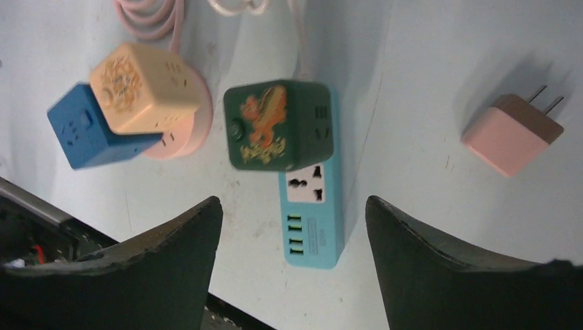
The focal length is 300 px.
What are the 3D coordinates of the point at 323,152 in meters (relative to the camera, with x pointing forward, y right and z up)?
(0.209, 0.021, 0.009)

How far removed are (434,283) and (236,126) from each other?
15.0 centimetres

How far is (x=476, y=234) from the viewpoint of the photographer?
23.8 cm

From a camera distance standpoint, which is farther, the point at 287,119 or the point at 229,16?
the point at 229,16

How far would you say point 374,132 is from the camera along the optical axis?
25.2 centimetres

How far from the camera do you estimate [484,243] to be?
23.7 centimetres

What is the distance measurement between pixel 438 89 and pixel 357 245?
15.2 centimetres

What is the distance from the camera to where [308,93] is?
18.9 centimetres

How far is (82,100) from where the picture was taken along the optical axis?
9.51 inches

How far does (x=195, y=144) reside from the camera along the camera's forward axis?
0.300 meters

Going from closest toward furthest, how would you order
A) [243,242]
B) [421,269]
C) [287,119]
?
[421,269]
[287,119]
[243,242]

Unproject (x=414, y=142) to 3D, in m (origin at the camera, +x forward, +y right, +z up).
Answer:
(0.242, 0.099, 0.019)

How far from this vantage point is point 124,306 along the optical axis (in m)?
0.066

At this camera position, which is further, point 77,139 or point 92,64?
point 92,64

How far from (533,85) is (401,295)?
0.201 metres

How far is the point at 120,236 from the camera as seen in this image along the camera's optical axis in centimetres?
38.5

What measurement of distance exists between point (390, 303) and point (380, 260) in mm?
17
